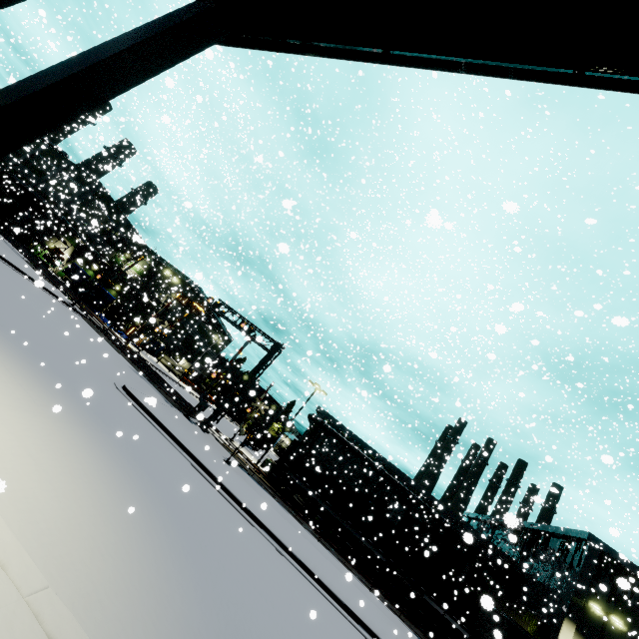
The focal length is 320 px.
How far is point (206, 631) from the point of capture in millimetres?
5301

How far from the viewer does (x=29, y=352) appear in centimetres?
1048

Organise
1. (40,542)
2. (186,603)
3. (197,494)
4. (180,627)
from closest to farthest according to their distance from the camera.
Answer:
(40,542), (180,627), (186,603), (197,494)

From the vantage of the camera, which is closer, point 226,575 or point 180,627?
point 180,627

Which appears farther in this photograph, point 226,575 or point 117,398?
point 117,398

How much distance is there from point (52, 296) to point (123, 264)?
3814cm

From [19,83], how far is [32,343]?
12.6 metres

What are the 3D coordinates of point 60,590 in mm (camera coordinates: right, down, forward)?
(-3171, 3318, 3910)

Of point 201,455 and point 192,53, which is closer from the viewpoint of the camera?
point 192,53

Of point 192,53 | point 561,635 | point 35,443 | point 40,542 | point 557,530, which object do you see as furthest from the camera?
point 557,530

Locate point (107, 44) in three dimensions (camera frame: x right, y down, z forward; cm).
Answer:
(-175, -227, 264)

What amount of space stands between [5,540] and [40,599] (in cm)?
79

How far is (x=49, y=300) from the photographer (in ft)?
78.2

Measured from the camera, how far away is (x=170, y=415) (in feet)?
61.2

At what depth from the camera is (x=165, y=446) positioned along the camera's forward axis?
1326 centimetres

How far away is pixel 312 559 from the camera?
47.5 feet

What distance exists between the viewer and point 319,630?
8.95m

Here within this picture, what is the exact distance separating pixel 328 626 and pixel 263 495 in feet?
39.3

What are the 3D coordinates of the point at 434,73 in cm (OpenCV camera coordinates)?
(151, -323, 419)

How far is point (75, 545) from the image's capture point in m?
4.73

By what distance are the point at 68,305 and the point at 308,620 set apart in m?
30.7

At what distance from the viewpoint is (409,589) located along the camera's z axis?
78.7ft

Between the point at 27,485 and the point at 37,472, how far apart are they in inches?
20.8
